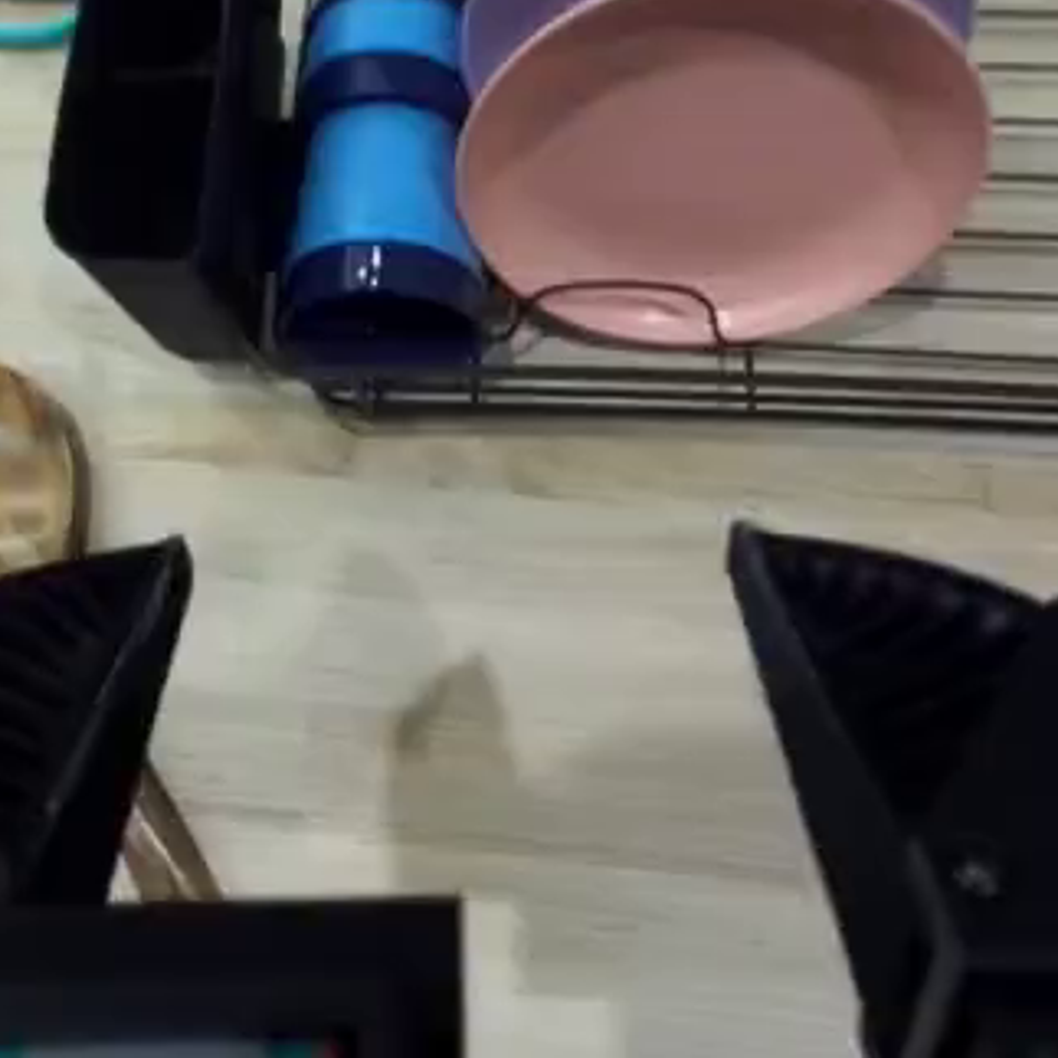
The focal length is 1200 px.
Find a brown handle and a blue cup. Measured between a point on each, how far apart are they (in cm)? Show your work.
Brown handle: at (162, 856), depth ≈ 44.1 cm
Blue cup: at (381, 270), depth ≈ 41.6 cm
Offset across the image ≈ 22.8 cm
Depth offset = 44.1 − 41.6 = 2.5 cm
Straight-line distance = √(offset across the image² + depth offset²) = √(22.8² + 2.5²) = 22.9 cm
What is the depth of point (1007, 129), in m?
0.531
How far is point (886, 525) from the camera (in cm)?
47.9
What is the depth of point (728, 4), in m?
0.366
